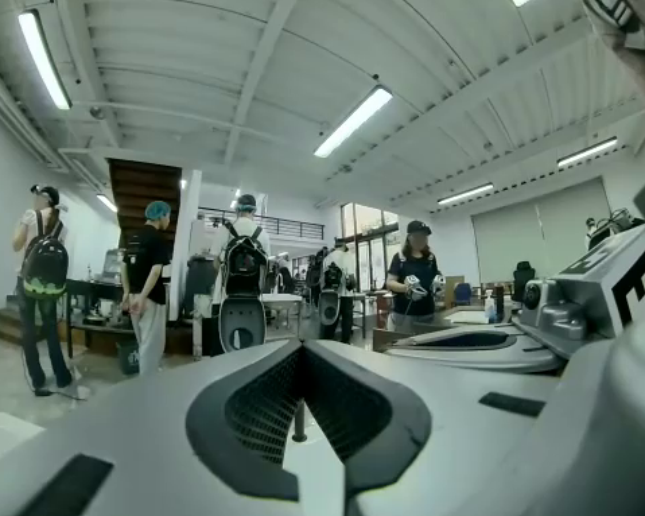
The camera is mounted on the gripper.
**What is the depth value of pixel [484, 251]? Answer in metres. Answer in JSON.**
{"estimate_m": 4.54}

**depth of pixel [220, 57]
Answer in metres. Answer in JSON.**
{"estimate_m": 1.12}

**Tell me how far into the scene pixel [462, 85] sits, measured from the camera. Answer in metres. Answer in JSON.**
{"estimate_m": 1.43}

**Pick the nearer of pixel [304, 186] and pixel [206, 127]. Answer in JSON.**
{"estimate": "pixel [206, 127]"}

**In this image, is pixel [228, 128] over 5 metres away from the camera? Answer in JSON.**
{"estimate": false}

**how far away is pixel [190, 311] from the camera in this shot
Answer in metres. Answer in JSON.**
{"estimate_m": 2.53}

**How much is the distance from pixel [190, 311] to pixel [206, 127]? Answer in metres. Answer in JSON.**
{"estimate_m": 2.51}

